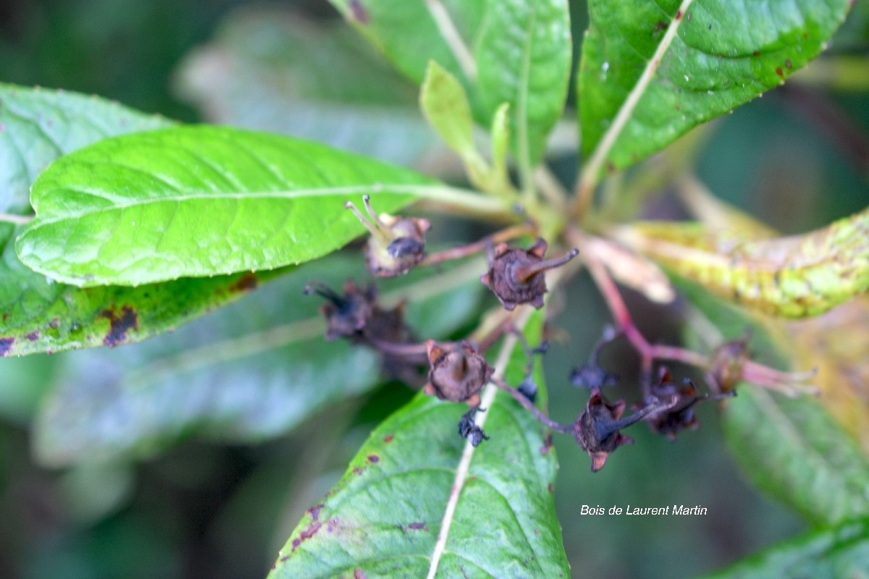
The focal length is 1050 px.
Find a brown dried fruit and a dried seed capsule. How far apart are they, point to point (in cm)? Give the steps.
Brown dried fruit: at (607, 426), depth ≈ 10.1 cm
Dried seed capsule: at (521, 273), depth ≈ 10.3 cm
Difference in the image plane ≈ 1.7 cm
Depth difference = 10.3 − 10.1 = 0.2 cm
Distance = √(difference in the image plane² + depth difference²) = √(1.7² + 0.2²) = 1.7 cm
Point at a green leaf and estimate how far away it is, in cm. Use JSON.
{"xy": [236, 368], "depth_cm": 14.6}
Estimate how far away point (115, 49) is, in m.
0.20
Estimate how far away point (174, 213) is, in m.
0.10
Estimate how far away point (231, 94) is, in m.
0.18
